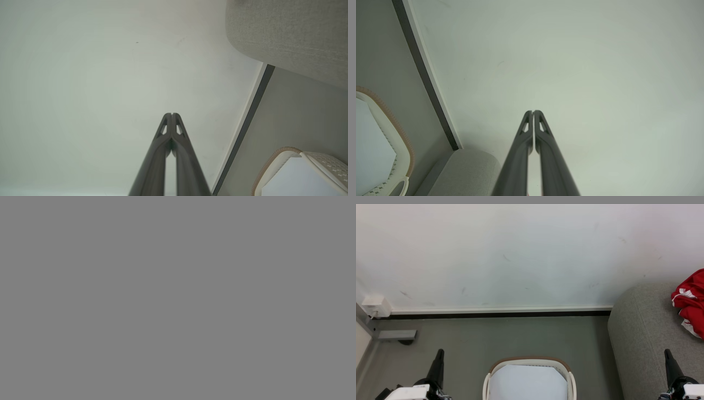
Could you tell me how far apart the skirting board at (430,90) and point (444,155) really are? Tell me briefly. The distance from the skirting board at (430,90) to point (444,155) is 38.5 cm.
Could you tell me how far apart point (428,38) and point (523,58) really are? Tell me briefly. The distance from point (428,38) to point (523,58) is 38.2 cm.
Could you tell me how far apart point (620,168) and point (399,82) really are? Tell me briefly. The distance from point (620,168) to point (399,82) is 131.7 cm.
